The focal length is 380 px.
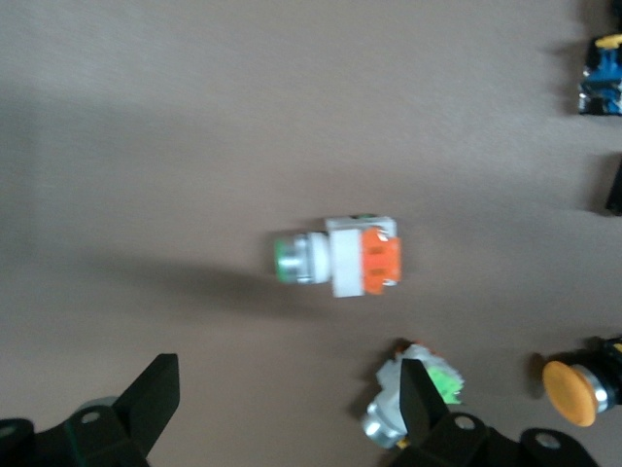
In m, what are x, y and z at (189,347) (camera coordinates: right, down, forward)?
(-0.077, 0.067, 0.230)

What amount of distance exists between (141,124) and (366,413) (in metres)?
0.223

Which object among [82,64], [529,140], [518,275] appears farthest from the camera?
[518,275]

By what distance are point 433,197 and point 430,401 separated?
0.124 m

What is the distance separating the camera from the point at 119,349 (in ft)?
0.746

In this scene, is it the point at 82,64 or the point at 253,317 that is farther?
the point at 253,317

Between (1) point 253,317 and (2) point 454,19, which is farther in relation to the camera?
(1) point 253,317

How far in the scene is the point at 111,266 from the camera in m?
0.213

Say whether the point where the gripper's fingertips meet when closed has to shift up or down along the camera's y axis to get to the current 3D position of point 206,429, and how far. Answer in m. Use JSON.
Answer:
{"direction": "down", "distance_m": 0.064}

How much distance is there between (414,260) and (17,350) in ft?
0.798

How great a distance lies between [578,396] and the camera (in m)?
0.228

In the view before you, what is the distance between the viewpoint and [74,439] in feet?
0.314

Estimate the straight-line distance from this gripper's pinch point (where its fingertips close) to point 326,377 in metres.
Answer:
0.084

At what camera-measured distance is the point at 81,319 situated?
0.221 m

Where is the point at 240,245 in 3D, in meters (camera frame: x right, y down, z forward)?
(-0.042, 0.005, 0.214)

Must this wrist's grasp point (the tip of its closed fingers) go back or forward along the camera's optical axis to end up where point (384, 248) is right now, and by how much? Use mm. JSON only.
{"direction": "forward", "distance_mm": 24}

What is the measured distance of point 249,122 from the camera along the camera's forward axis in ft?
0.643

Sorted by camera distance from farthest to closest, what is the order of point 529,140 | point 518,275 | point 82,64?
1. point 518,275
2. point 529,140
3. point 82,64

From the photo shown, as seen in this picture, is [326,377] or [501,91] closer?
[501,91]

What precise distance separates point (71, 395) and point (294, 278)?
0.548ft

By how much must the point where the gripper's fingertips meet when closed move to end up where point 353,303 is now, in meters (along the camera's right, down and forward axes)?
(0.034, -0.023, 0.064)

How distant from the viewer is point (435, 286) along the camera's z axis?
0.749ft

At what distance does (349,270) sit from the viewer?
19.0cm

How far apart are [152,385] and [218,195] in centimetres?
10.8

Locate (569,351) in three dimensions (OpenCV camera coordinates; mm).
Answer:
(169, 76, 248)

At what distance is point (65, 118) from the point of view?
19.0 centimetres

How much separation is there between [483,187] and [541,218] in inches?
1.67
